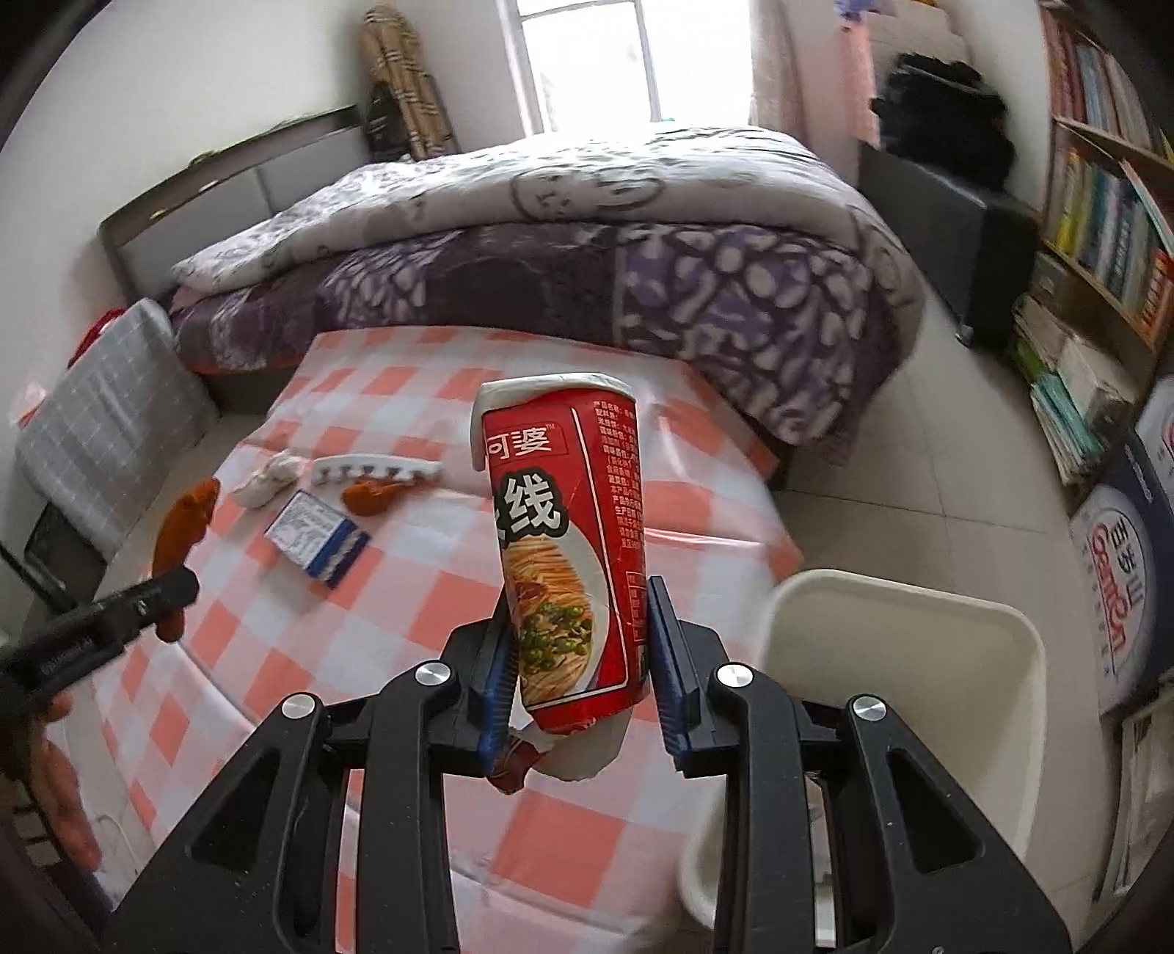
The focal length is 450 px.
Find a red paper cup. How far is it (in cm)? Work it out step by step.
Location: (569, 544)
Endpoints: (503, 581), (646, 571)
Span in pixels = sqrt((646 - 503)**2 + (581 - 571)**2) = 143 px
Actual span ~ 3.3 cm
Depth = focal length * actual span / span in pixels = 450 * 3.3 / 143 = 10.4 cm
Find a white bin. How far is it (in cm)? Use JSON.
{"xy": [910, 632], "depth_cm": 24.1}
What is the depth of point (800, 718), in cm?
6.6
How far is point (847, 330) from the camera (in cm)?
39.7
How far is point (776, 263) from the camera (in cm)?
39.7
